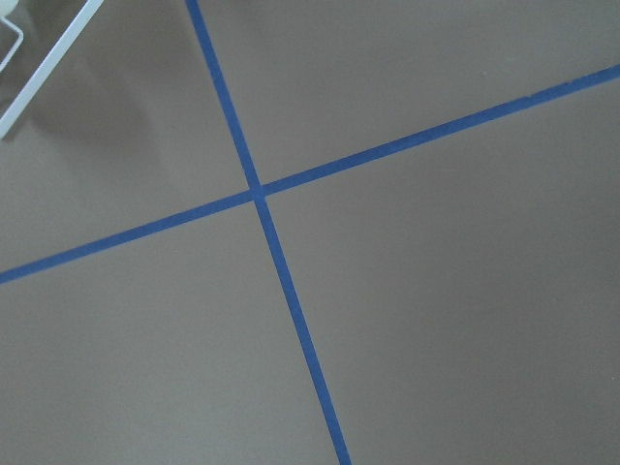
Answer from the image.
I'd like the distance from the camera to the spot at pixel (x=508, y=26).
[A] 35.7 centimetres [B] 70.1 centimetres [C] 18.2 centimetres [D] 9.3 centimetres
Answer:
A
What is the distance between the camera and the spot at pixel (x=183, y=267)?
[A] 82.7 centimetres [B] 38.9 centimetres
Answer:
B
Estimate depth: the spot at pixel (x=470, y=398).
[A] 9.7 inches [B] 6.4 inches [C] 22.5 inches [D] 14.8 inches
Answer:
D
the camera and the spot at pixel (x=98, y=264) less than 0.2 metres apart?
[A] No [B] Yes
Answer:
A
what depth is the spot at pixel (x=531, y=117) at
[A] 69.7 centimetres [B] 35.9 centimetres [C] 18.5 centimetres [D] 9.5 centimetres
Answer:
B
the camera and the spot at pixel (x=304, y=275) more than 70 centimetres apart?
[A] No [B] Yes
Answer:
A
